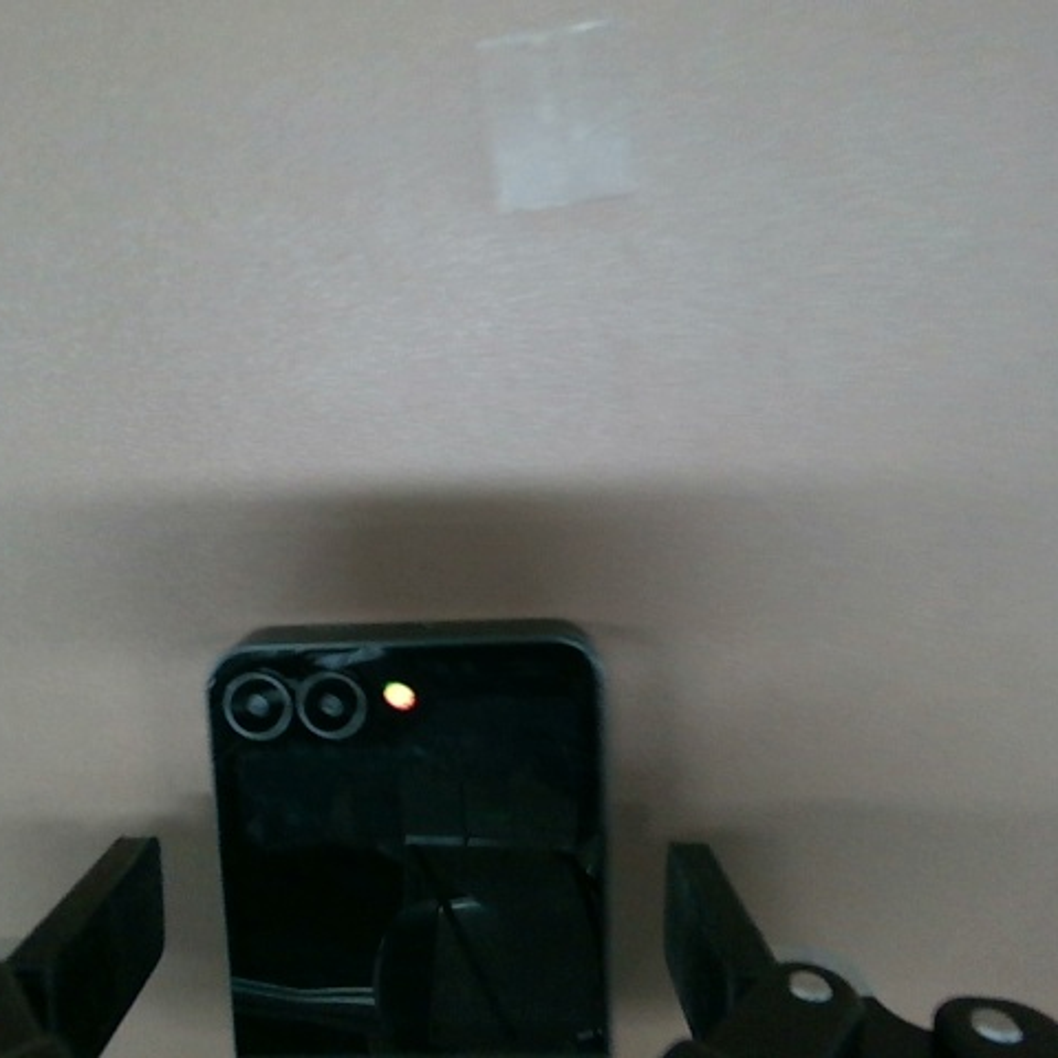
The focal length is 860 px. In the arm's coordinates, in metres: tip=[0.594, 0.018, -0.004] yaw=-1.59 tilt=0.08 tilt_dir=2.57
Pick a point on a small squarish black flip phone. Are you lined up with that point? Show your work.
Small squarish black flip phone: at (411, 851)
Where the gripper would land: (416, 861)
Offset right in the image: about 0.001 m
Offset up in the image: about 0.011 m
Image right, in the arm's axes = (cos(yaw), sin(yaw)) = (cos(-1.59), sin(-1.59)) = (-0.019, -1.000)
Image up, in the arm's axes = (-sin(yaw), cos(yaw)) = (1.000, -0.019)
Move = offset right * image right + offset up * image up = 0.001 * (-0.019, -1.000) + 0.011 * (1.000, -0.019) = (0.011, -0.001) m
Target = tip + move = (0.594, 0.018) + (0.011, -0.001) = (0.605, 0.017) m
Distance to move = sqrt(0.011^2 + (-0.001)^2) = 0.011 m
Lined up (within 0.02 m)? 0.011 < 0.02, so yes
